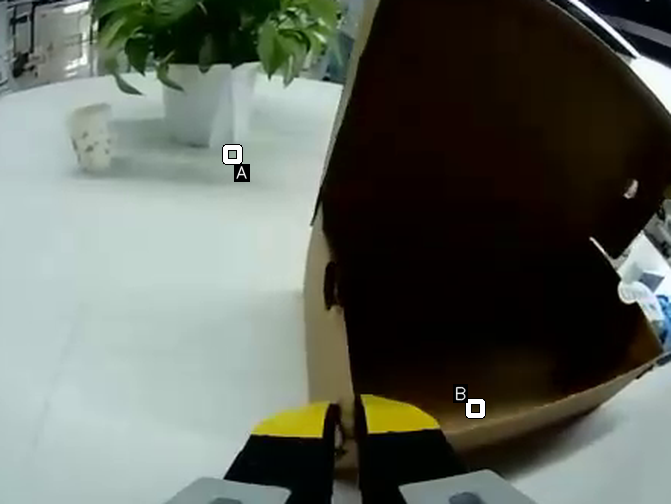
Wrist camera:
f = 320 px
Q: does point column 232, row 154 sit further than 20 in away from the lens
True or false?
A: false
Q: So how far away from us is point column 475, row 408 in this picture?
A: 7.6 in
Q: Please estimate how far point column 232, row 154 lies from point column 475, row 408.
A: 16.5 in
